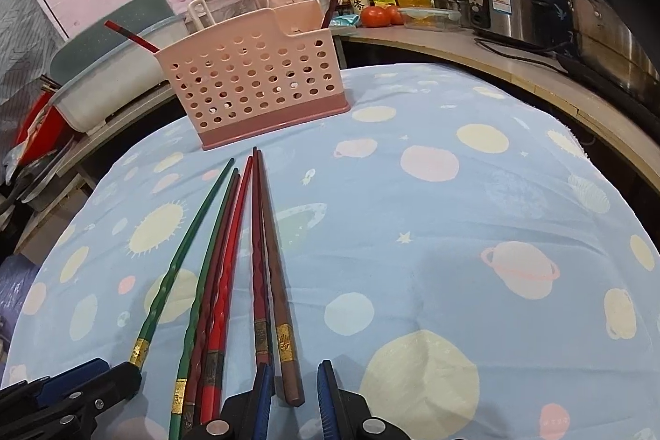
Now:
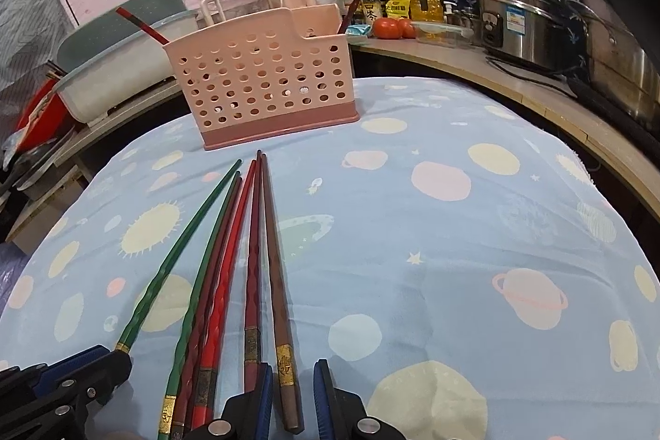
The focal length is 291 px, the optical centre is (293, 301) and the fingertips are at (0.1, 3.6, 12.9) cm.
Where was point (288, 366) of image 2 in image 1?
[287, 344]
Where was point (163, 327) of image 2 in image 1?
[173, 318]
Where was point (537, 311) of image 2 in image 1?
[527, 282]
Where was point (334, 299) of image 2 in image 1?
[329, 281]
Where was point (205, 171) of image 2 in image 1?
[204, 169]
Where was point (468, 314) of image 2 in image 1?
[458, 287]
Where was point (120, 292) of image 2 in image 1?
[130, 289]
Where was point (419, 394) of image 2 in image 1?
[411, 363]
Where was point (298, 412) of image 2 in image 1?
[299, 386]
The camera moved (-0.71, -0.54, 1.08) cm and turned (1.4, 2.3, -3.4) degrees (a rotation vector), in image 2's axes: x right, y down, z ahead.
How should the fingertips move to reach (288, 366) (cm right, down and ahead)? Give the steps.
In image 1: (287, 344)
Lens distortion: too large to triangulate
Estimated depth ≈ 12.7 cm
Right of the camera = (x - centre x) * depth / focal length = (288 - 293) * 12.7 / 291 = -0.2 cm
Down from the camera = (y - centre y) * depth / focal length = (366 - 301) * 12.7 / 291 = 2.8 cm
From the fingertips = (right, down, depth) - fingertips = (-0.2, 2.8, 12.7) - (0.1, 3.6, 12.9) = (-0.3, -0.8, -0.2) cm
Between the fingers? yes
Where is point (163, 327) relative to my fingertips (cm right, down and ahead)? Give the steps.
In image 1: (173, 318)
Lens distortion: small
Corrected for the turn = (173, 318) rotated by (-1.4, -2.3, 3.4) degrees = (158, 318)
Disparity in y = 318 - 327 = -9 px, too small to triangulate
Estimated depth ≈ 16.1 cm
Right of the camera ≈ -7.8 cm
Down from the camera ≈ 1.6 cm
From the fingertips = (right, down, depth) - fingertips = (-7.8, 1.6, 16.1) - (0.1, 3.6, 12.9) = (-7.9, -2.0, 3.2) cm
Between the fingers? no
